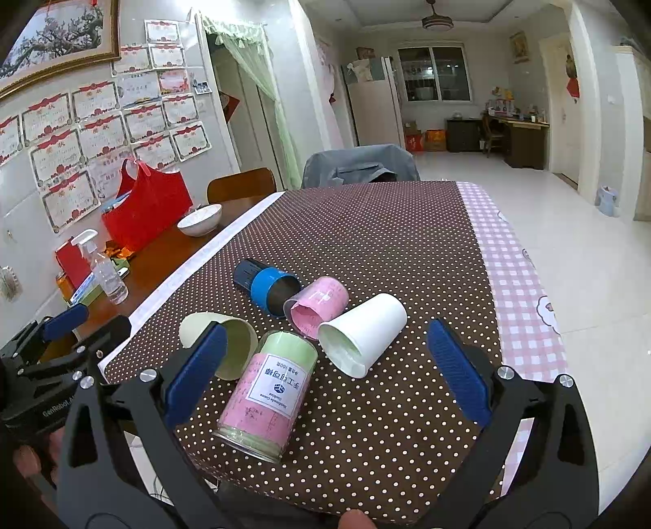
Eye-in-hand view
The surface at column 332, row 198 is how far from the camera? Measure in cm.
74.7 cm
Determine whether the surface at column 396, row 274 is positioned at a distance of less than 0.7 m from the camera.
yes
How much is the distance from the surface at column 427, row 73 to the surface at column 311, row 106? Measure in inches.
128.4 in
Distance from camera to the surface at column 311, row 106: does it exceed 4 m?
no
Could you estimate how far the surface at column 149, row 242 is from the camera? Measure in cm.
84.9 cm
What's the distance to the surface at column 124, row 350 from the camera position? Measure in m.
0.340 m
